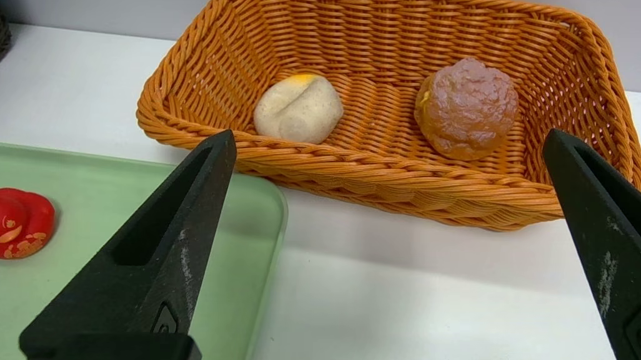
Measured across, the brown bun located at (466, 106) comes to 7.3 centimeters.
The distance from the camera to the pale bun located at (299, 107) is 29.3 centimeters.
